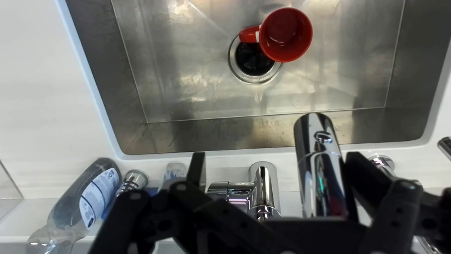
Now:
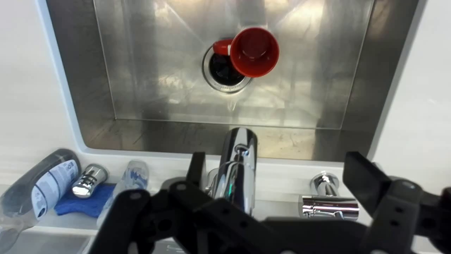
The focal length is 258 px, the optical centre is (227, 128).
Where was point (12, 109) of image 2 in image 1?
[50, 124]
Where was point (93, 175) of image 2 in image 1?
[134, 181]
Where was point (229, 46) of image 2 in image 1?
[257, 32]
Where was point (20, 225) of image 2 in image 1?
[73, 236]
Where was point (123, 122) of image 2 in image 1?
[154, 126]
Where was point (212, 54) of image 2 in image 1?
[237, 44]
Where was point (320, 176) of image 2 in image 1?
[372, 159]
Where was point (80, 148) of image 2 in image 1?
[118, 156]
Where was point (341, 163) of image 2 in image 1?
[394, 143]
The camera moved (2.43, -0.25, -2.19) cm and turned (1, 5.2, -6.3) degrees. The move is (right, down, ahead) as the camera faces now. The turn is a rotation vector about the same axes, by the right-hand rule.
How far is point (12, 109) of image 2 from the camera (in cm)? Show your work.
In image 1: (50, 124)
Lens distortion: small
Corrected for the turn = (50, 124) rotated by (-1, -5.2, 6.3) degrees = (15, 106)
Parallax in x = 15 − 12 = 3 px, too small to triangulate
Estimated depth ≈ 47.4 cm
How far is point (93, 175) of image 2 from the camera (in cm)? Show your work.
In image 1: (134, 181)
Lens distortion: small
Corrected for the turn = (134, 181) rotated by (-1, -5.2, 6.3) degrees = (100, 176)
Parallax in x = 100 − 93 = 7 px, too small to triangulate
Estimated depth ≈ 49.6 cm
